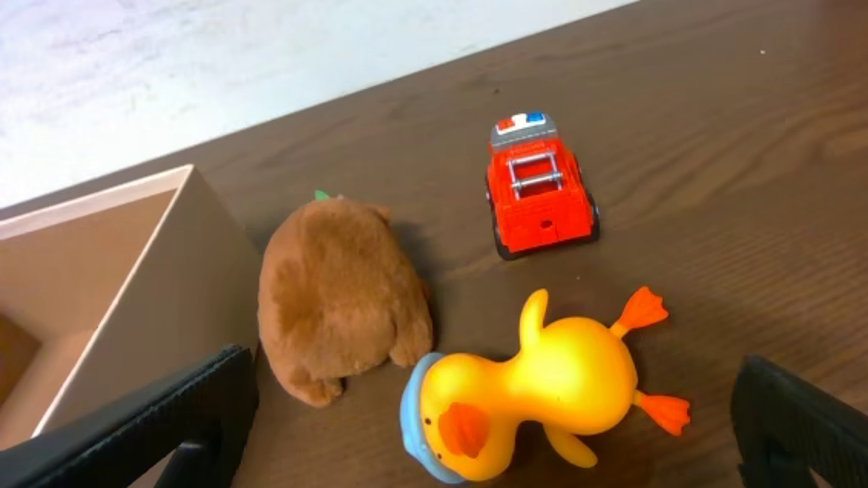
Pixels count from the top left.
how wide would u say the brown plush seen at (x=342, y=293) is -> 8.1 cm
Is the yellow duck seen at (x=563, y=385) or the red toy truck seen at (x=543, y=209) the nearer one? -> the yellow duck
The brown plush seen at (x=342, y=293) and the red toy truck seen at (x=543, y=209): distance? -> 11.6 cm
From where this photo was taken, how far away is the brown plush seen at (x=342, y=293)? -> 24.3 cm
